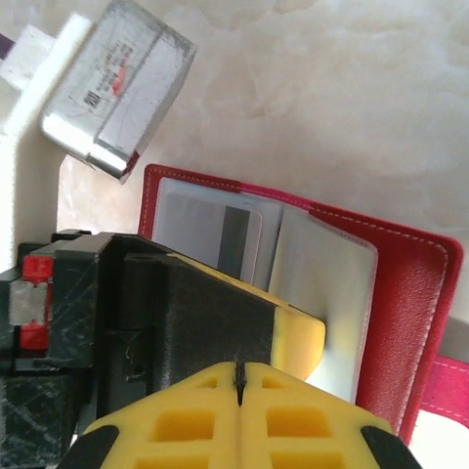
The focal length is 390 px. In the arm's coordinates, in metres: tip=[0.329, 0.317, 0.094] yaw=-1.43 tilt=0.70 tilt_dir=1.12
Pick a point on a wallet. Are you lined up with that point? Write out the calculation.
Wallet: at (377, 278)
Going straight down, the gripper lands at: (333, 321)
Gap right in the picture ~ 0.015 m
Gap up in the picture ~ 0.018 m
Picture right, in the arm's axes = (cos(yaw), sin(yaw)) = (cos(-1.43), sin(-1.43)) = (0.140, -0.990)
Picture up, in the arm's axes = (-sin(yaw), cos(yaw)) = (0.990, 0.140)
Move = gap right * picture right + gap up * picture up = 0.015 * (0.140, -0.990) + 0.018 * (0.990, 0.140) = (0.020, -0.012) m
New position = tip + move = (0.329, 0.317) + (0.020, -0.012) = (0.349, 0.305) m
Length of the move = sqrt(0.020**2 + (-0.012)**2) = 0.023 m
Lined up (within 0.02 m)? 0.023 >= 0.02, so no
